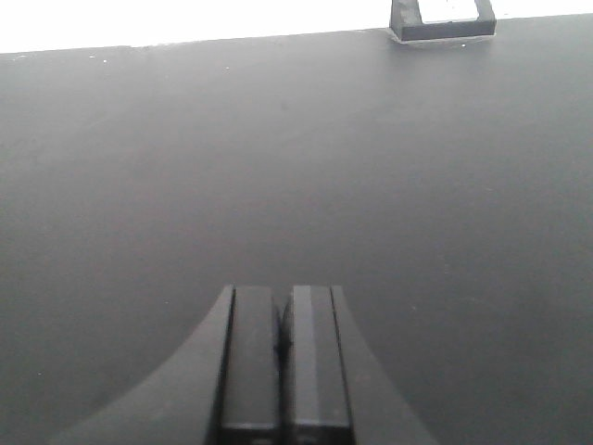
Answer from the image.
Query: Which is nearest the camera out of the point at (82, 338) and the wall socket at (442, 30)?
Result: The point at (82, 338).
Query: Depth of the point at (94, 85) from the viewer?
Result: Roughly 670 millimeters.
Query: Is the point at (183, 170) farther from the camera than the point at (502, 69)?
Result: Nope.
